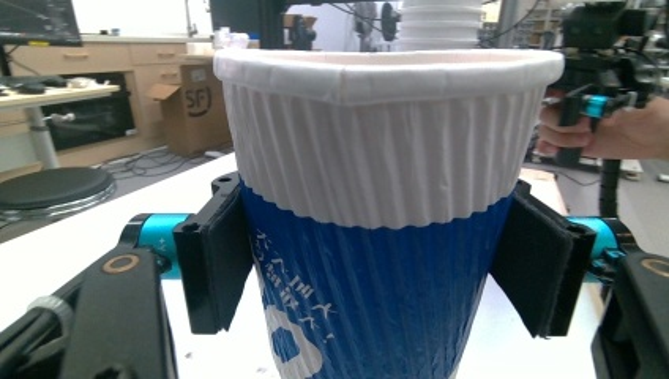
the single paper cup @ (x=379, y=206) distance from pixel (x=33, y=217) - 120.2 cm
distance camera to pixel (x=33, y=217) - 92.6 cm
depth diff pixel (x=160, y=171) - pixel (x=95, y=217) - 187.1 cm
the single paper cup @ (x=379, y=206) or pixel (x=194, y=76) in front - the single paper cup @ (x=379, y=206)
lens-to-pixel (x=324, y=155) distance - 5.6 cm
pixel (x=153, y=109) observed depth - 265.9 cm
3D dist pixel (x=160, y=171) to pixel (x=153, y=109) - 67.6 cm
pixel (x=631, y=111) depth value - 30.1 cm
